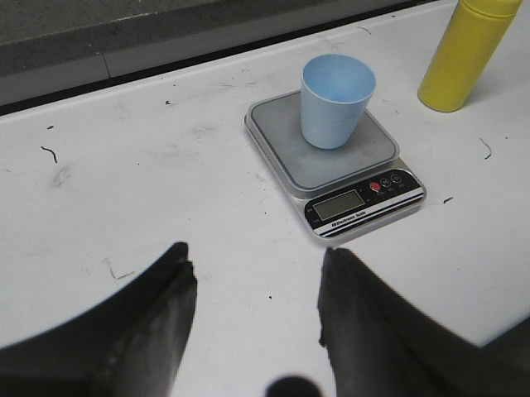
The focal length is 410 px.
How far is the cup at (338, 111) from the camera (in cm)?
44.1
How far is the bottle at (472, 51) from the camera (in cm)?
47.4
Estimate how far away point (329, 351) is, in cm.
11.4
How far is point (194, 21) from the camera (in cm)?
53.7
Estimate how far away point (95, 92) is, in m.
0.552
